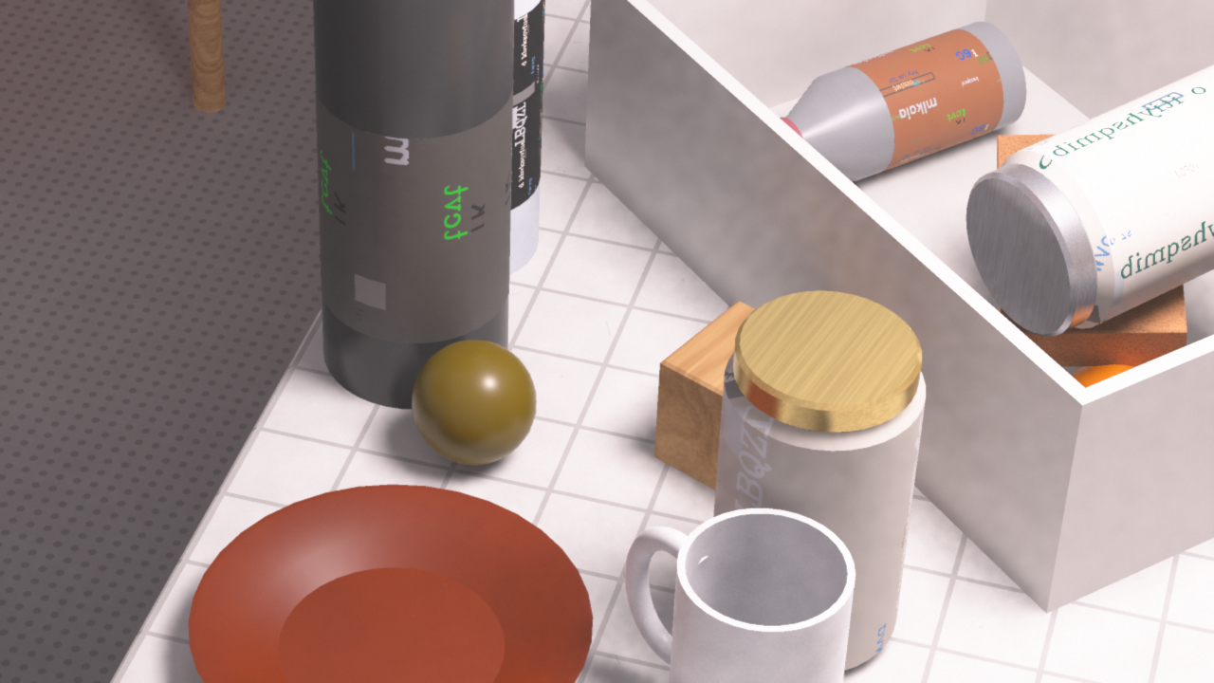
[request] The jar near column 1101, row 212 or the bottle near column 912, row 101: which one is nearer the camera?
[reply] The jar
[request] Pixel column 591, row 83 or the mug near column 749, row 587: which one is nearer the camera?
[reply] The mug near column 749, row 587
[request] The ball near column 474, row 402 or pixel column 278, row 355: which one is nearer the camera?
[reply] The ball near column 474, row 402
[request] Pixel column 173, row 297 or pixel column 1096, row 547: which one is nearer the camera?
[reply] Pixel column 1096, row 547
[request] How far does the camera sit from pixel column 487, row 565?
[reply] Approximately 137 cm
